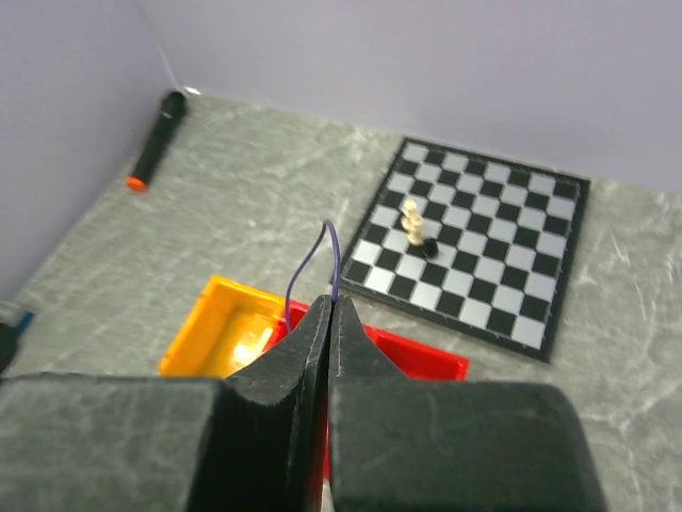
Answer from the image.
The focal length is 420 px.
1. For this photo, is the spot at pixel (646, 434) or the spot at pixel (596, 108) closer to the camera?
The spot at pixel (646, 434).
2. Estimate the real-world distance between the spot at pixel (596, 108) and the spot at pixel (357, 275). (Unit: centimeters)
Approx. 41.8 centimeters.
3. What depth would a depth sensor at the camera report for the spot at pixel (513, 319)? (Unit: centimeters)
Approx. 56.4 centimeters.
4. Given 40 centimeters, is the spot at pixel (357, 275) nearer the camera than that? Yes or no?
No.
